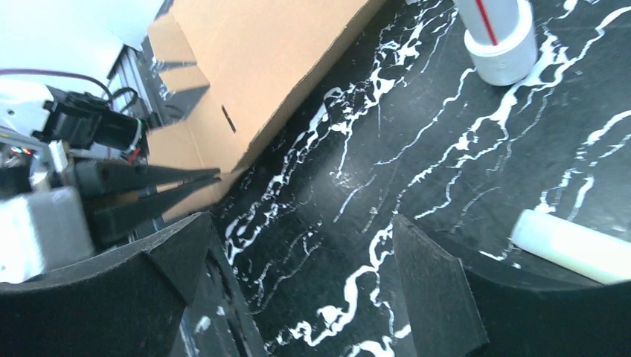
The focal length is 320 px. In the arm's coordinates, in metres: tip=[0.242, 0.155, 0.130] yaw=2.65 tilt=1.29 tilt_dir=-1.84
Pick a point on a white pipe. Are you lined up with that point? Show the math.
White pipe: pixel (585, 251)
Going straight down, the gripper lands at: (401, 247)
Offset right in the image ~ 0.104 m
Offset up in the image ~ -0.014 m
Image right, in the arm's axes = (cos(yaw), sin(yaw)) = (cos(2.65), sin(2.65)) = (-0.882, 0.472)
Image up, in the arm's axes = (-sin(yaw), cos(yaw)) = (-0.472, -0.882)
Move = offset right * image right + offset up * image up = 0.104 * (-0.882, 0.472) + (-0.014) * (-0.472, -0.882) = (-0.085, 0.061) m
Goal = tip + move = (0.242, 0.155) + (-0.085, 0.061) = (0.157, 0.216) m
Length of the move = sqrt((-0.085)**2 + 0.061**2) = 0.105 m
Lined up (within 0.02 m)? 0.105 >= 0.02, so no
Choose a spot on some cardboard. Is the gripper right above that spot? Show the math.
Cardboard: pixel (263, 46)
Going straight down, the gripper lands at: (401, 247)
Offset right in the image ~ -0.138 m
Offset up in the image ~ 0.248 m
Image right, in the arm's axes = (cos(yaw), sin(yaw)) = (cos(2.65), sin(2.65)) = (-0.882, 0.472)
Image up, in the arm's axes = (-sin(yaw), cos(yaw)) = (-0.472, -0.882)
Move = offset right * image right + offset up * image up = -0.138 * (-0.882, 0.472) + 0.248 * (-0.472, -0.882) = (0.005, -0.284) m
Goal = tip + move = (0.242, 0.155) + (0.005, -0.284) = (0.247, -0.129) m
Length of the move = sqrt(0.005**2 + (-0.284)**2) = 0.284 m
Lined up (within 0.02 m)? 0.284 >= 0.02, so no
